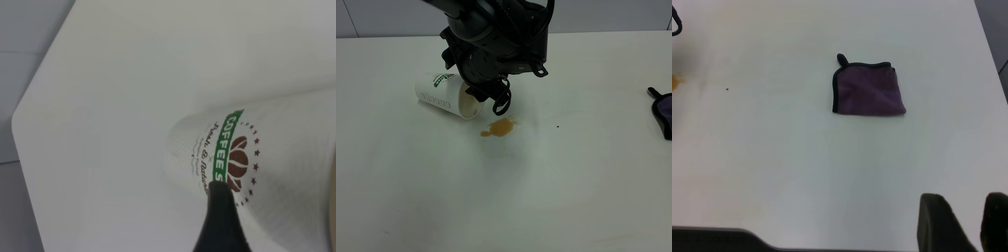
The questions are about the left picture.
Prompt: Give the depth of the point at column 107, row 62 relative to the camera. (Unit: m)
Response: 0.360 m

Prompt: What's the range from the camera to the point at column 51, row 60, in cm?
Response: 45.9 cm

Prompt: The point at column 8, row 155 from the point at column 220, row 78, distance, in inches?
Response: 23.6 in

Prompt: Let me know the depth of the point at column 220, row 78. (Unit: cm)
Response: 25.4 cm

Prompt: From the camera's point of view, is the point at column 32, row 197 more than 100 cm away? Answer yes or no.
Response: No

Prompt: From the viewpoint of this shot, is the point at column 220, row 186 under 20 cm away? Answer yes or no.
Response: Yes

